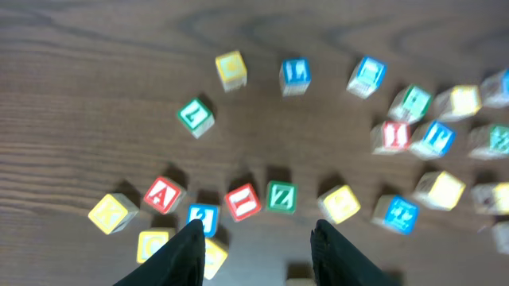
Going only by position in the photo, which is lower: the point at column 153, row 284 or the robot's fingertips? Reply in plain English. In the photo, the point at column 153, row 284 appears lower than the robot's fingertips.
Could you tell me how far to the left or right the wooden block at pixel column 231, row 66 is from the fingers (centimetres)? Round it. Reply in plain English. 3 cm to the left to line up with the wooden block at pixel column 231, row 66.
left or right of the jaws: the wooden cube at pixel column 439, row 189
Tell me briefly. Confirmed: right.
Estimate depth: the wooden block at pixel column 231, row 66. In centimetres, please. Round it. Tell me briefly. Somewhere near 30 cm.
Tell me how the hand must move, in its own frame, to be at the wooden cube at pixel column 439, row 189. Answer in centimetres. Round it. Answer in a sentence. In the end effector's own frame, reaching the wooden cube at pixel column 439, row 189 takes a move of 20 cm to the right, 10 cm down and 16 cm forward.
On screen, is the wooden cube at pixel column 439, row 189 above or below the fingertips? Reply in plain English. In the picture, the wooden cube at pixel column 439, row 189 is above the fingertips.
